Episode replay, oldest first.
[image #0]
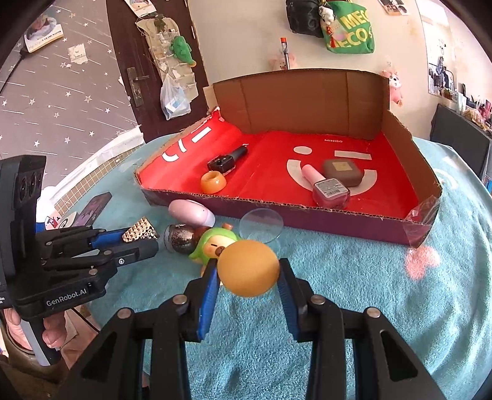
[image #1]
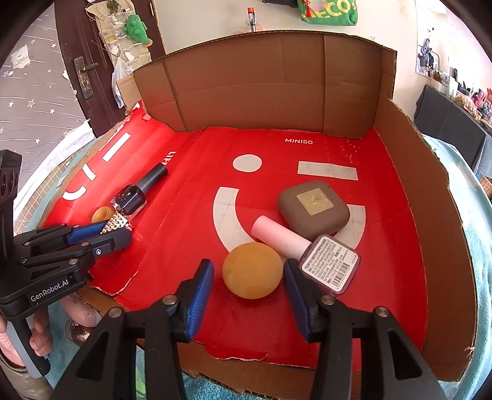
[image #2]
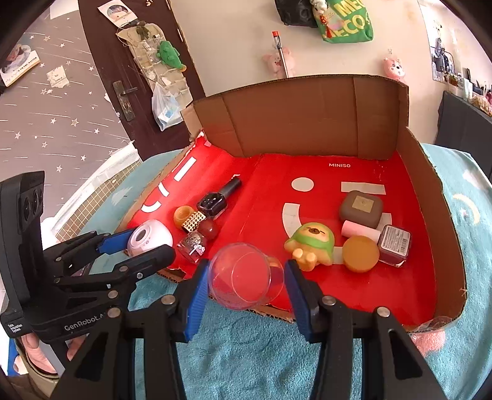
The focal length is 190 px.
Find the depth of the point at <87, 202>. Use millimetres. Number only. 642
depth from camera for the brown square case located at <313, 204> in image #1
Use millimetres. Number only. 136
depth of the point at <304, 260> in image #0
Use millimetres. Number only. 160
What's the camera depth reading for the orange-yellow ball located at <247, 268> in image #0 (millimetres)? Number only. 104
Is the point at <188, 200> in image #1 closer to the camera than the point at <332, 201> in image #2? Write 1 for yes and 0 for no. 1
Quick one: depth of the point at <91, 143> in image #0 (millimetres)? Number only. 637
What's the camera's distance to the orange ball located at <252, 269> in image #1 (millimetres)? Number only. 107
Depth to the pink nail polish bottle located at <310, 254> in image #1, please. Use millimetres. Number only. 109
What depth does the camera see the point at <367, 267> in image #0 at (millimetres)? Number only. 135
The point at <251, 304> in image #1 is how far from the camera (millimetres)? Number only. 112
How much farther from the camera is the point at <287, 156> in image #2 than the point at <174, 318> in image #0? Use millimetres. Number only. 267
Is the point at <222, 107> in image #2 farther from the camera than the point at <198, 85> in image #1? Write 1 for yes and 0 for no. 1
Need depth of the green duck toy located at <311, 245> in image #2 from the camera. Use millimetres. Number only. 151
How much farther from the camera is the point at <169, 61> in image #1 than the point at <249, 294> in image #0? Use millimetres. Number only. 103
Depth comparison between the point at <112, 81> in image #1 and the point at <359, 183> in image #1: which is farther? point at <112, 81> in image #1
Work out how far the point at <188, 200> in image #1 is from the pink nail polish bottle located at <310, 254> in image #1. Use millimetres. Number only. 124
